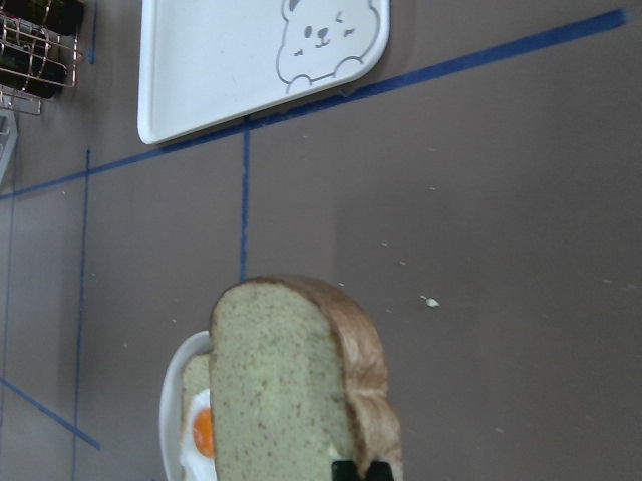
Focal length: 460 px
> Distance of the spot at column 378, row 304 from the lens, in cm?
About 34.6 centimetres from the camera.
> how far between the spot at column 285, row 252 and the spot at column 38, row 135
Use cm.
About 74.6 centimetres, straight-line.
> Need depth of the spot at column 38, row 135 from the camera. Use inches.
Around 35.6 inches.
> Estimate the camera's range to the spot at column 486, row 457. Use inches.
Close to 11.3 inches.
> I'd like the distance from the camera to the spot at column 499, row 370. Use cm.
The camera is 28.4 centimetres from the spot at column 499, row 370.
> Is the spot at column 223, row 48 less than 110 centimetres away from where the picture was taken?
yep
